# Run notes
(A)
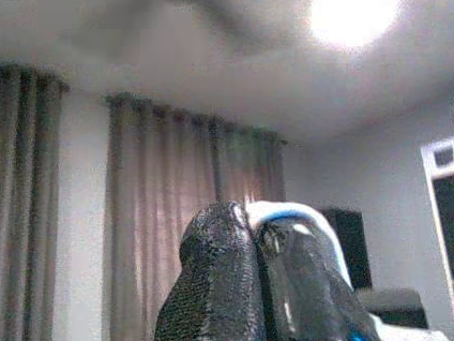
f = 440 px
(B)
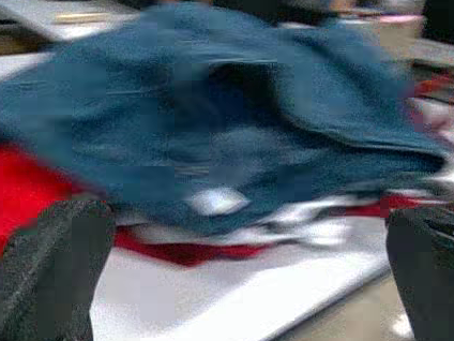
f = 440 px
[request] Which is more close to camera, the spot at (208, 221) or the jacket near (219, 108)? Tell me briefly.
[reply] The spot at (208, 221).
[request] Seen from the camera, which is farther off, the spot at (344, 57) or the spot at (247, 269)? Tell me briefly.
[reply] The spot at (344, 57) is the farther one.
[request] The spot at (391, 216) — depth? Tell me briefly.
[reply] 3.9 inches or so.
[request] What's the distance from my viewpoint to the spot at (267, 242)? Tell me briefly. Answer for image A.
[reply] Maybe 3.2 inches.
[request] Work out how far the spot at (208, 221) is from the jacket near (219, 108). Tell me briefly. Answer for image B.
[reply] Straight line: 3.5 inches.
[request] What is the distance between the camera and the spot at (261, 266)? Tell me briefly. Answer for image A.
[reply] Estimated at 3.0 inches.
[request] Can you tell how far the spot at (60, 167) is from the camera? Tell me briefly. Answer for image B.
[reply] The depth is 11.0 inches.
